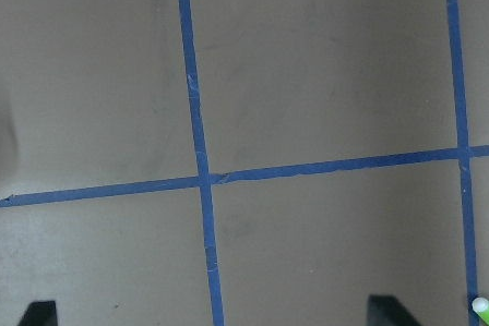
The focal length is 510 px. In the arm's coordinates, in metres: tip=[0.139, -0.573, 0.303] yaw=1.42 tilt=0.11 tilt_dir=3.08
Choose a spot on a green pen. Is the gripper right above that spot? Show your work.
Green pen: pixel (488, 312)
Spot straight below the gripper: (189, 188)
Error right in the image ≈ 0.268 m
Error up in the image ≈ -0.119 m
Image right, in the arm's axes = (cos(yaw), sin(yaw)) = (cos(1.42), sin(1.42)) = (0.150, 0.989)
Image up, in the arm's axes = (-sin(yaw), cos(yaw)) = (-0.989, 0.150)
Move = error right × image right + error up × image up = 0.268 × (0.150, 0.989) + (-0.119) × (-0.989, 0.150) = (0.158, 0.247) m
Target = tip + move = (0.139, -0.573) + (0.158, 0.247) = (0.297, -0.326) m
Length of the move = √(0.158² + 0.247²) = 0.293 m
Lined up (within 0.02 m)? 0.293 ≥ 0.02, so no
